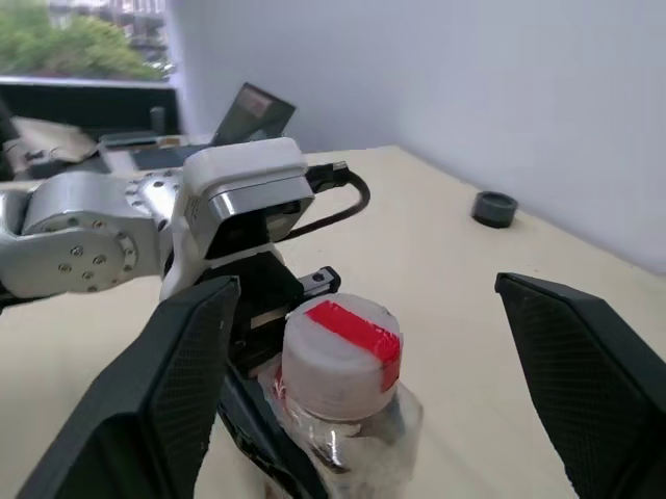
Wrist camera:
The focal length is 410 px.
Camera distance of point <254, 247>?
Its depth is about 19.6 cm.
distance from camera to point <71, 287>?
Roughly 24.3 cm.
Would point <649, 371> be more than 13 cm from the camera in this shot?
nope
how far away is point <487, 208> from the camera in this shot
Roughly 62.8 cm from the viewpoint.
